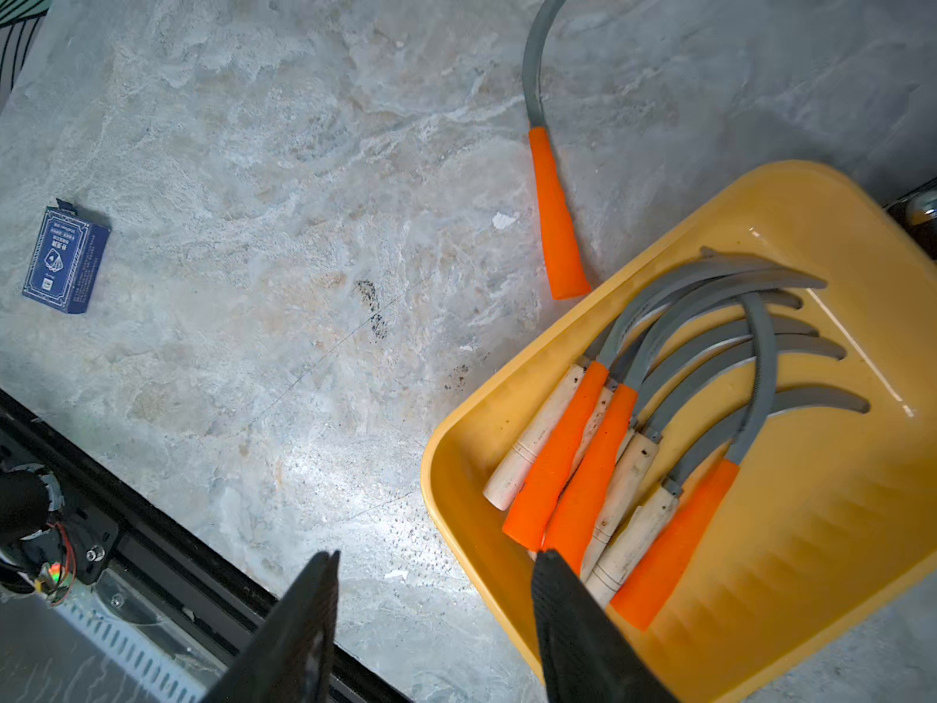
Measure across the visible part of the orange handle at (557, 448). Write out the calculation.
Actual size ≈ 14.4 cm
Edge pixels: (519, 542), (593, 362)
Size in the image = sqrt((593 - 519)^2 + (542 - 362)^2) = 195 px
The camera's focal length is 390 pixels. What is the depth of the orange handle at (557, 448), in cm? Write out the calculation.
Depth = focal length * actual size / size in the image = 390 * 14.4 / 195 = 28.8 cm
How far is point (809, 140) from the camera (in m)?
0.329
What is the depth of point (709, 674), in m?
0.277
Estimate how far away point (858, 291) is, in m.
0.285
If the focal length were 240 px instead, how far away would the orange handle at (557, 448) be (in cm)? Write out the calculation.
Depth = focal length * actual size / size in the image = 240 * 14.4 / 195 = 17.7 cm
